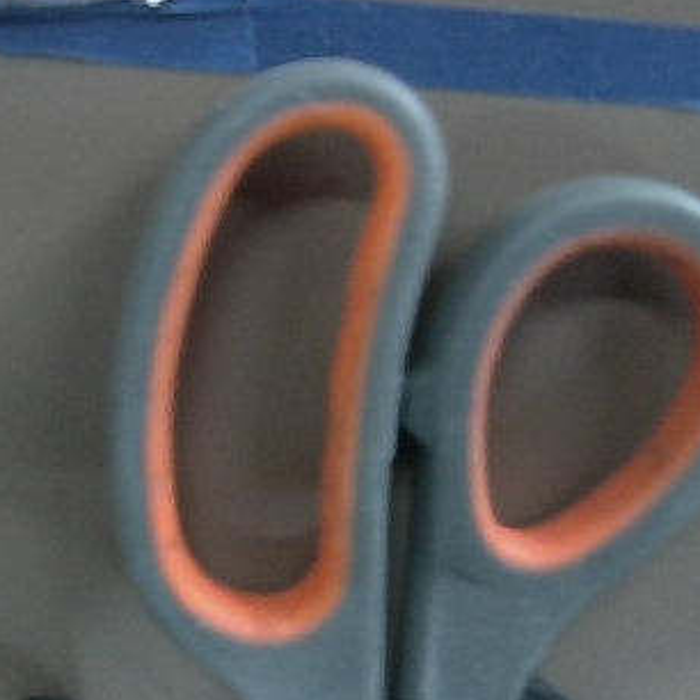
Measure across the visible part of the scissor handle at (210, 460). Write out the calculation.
Real size ≈ 3.5 cm
Edges: (112, 451), (388, 478)
Size in the image = √((388 - 112)² + (478 - 451)²) = 277 px
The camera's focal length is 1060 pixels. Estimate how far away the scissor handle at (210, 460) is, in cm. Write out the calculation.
Distance from the camera = focal length · real size / size in the image = 1060 · 3.5 / 277 = 13.4 cm
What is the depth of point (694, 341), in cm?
13.6
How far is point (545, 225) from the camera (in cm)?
13.1
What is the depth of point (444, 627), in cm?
13.5
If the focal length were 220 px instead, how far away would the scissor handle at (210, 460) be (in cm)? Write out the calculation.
Distance from the camera = focal length · real size / size in the image = 220 · 3.5 / 277 = 2.8 cm
